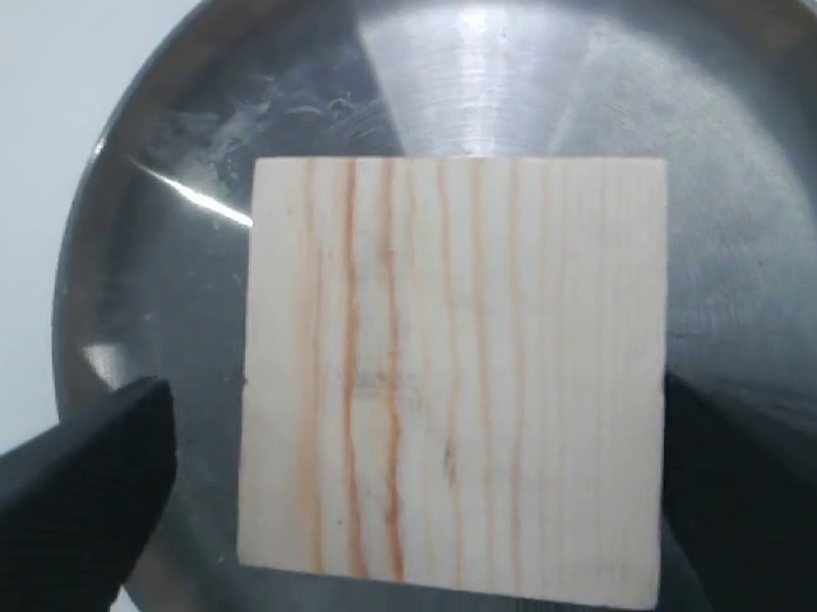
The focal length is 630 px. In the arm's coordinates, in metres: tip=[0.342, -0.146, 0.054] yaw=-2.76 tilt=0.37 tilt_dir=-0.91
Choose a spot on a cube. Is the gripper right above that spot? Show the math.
Cube: pixel (460, 358)
Where the gripper would land: (415, 444)
Gap right in the picture ≈ 0.009 m
Gap up in the picture ≈ 0.017 m
Picture right, in the arm's axes = (cos(yaw), sin(yaw)) = (cos(-2.76), sin(-2.76)) = (-0.928, -0.372)
Picture up, in the arm's axes = (-sin(yaw), cos(yaw)) = (0.372, -0.928)
Move = gap right × picture right + gap up × picture up = 0.009 × (-0.928, -0.372) + 0.017 × (0.372, -0.928) = (-0.002, -0.019) m
Goal = tip + move = (0.342, -0.146) + (-0.002, -0.019) = (0.340, -0.165) m
Length of the move = √((-0.002)² + (-0.019)²) = 0.019 m
Lined up (within 0.02 m)? 0.019 < 0.02, so yes
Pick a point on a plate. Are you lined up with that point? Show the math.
Plate: pixel (511, 77)
Where the gripper would land: (415, 444)
Gap right in the picture ≈ 0.022 m
Gap up in the picture ≈ 0.092 m
Picture right, in the arm's axes = (cos(yaw), sin(yaw)) = (cos(-2.76), sin(-2.76)) = (-0.928, -0.372)
Picture up, in the arm's axes = (-sin(yaw), cos(yaw)) = (0.372, -0.928)
Move = gap right × picture right + gap up × picture up = 0.022 × (-0.928, -0.372) + 0.092 × (0.372, -0.928) = (0.014, -0.094) m
Goal = tip + move = (0.342, -0.146) + (0.014, -0.094) = (0.356, -0.240) m
Length of the move = √(0.014² + (-0.094)²) = 0.095 m
Lined up (within 0.02 m)? 0.095 ≥ 0.02, so no
